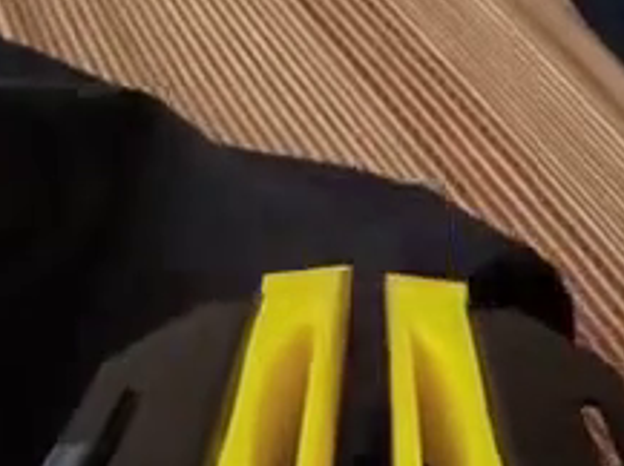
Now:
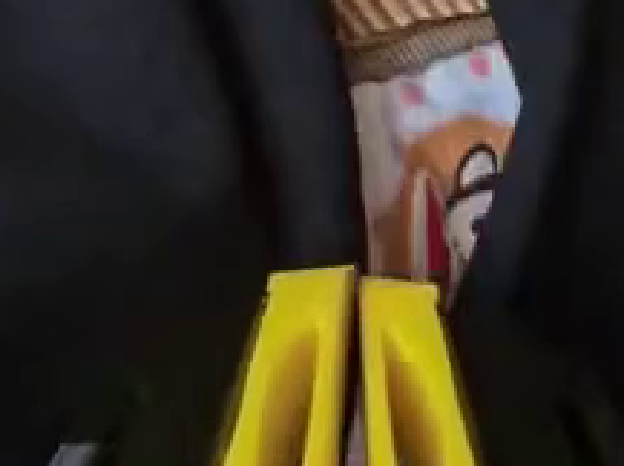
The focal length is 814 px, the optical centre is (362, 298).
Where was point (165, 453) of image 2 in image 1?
on the gripper
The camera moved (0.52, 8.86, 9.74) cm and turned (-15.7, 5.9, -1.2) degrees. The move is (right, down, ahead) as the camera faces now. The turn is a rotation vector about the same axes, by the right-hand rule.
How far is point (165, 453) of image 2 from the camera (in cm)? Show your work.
In image 1: it moves with the camera, so can't triangulate
Depth by eye: about 9.2 cm
